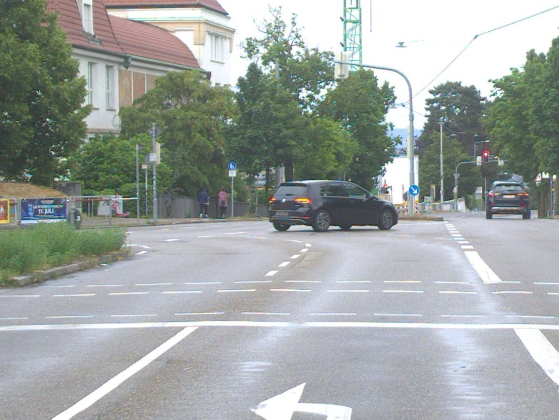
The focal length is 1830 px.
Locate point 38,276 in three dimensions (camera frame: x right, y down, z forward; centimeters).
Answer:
(-350, 95, 2670)

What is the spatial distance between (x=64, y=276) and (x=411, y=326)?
10.9 m

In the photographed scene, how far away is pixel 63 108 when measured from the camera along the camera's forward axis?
77.4 metres

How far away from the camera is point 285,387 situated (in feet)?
42.8

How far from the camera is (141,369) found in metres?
14.2

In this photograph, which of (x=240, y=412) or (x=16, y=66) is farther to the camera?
(x=16, y=66)

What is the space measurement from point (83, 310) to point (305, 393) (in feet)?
27.2

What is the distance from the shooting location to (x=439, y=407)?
11.9 metres

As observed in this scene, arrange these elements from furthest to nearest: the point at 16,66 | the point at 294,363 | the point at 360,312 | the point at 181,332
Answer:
the point at 16,66
the point at 360,312
the point at 181,332
the point at 294,363

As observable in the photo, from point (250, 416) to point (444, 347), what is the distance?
16.1 feet

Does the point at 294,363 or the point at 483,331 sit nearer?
the point at 294,363

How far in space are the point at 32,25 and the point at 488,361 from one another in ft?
206

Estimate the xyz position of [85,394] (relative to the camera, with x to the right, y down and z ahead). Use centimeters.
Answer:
(-134, 126, 1269)

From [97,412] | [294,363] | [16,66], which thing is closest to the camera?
[97,412]

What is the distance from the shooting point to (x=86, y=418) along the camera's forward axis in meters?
11.3

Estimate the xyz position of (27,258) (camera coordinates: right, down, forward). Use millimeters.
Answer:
(-3668, 695, 26831)

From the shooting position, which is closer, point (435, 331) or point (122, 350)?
point (122, 350)

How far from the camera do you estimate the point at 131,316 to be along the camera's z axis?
19.5m

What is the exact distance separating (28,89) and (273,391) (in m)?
63.7

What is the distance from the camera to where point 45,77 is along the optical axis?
7513cm

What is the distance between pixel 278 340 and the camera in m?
16.9

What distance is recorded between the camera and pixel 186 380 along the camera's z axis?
13161 mm

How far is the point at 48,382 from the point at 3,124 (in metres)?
62.6
